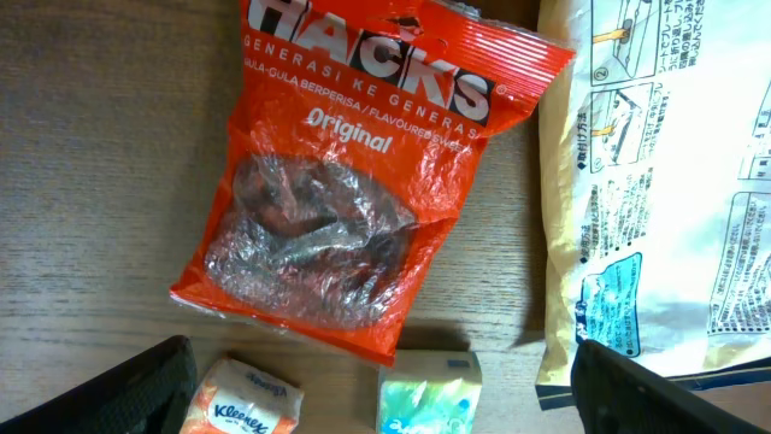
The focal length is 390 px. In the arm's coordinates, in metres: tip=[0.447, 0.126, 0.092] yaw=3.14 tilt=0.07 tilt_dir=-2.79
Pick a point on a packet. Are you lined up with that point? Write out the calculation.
Packet: pixel (370, 112)
Spot straight below the gripper: (369, 207)
Offset right in the picture ≈ 0.000 m
Offset up in the picture ≈ 0.049 m
Picture right, in the arm's axes = (cos(yaw), sin(yaw)) = (cos(3.14), sin(3.14)) = (-1.000, 0.002)
Picture up, in the arm's axes = (-sin(yaw), cos(yaw)) = (-0.002, -1.000)
Move = offset right · picture right + offset up · picture up = 0.000 · (-1.000, 0.002) + 0.049 · (-0.002, -1.000) = (0.000, -0.049) m
New position = tip + move = (0.447, 0.126) + (0.000, -0.049) = (0.447, 0.077) m
Length of the move = √(0.000² + (-0.049)²) = 0.049 m
Lined up (within 0.02 m)? 0.049 ≥ 0.02, so no
